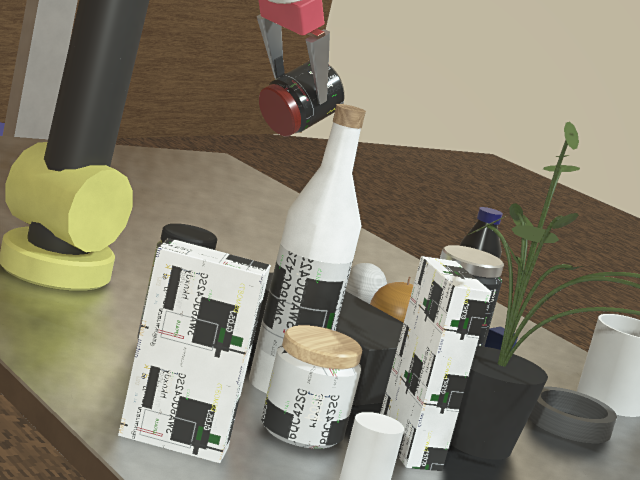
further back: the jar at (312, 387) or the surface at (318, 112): surface at (318, 112)
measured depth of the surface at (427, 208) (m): 6.13
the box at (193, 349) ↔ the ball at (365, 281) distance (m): 0.58
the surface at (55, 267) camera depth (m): 1.62
